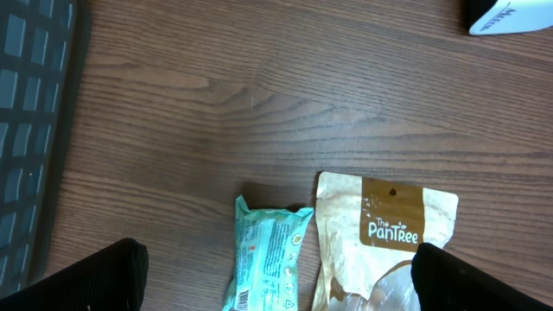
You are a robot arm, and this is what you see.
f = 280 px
Operator: If the green packet at (x=270, y=229) were mistakenly moved to exactly where the PanTree pouch at (x=381, y=216) is, would it shift to the right or left?
Robot: right
Operator: Were the wrist camera rolled upside down about its lens axis, would the green packet at (x=270, y=229) show up to the left or right of the PanTree pouch at (x=381, y=216)?
Robot: right
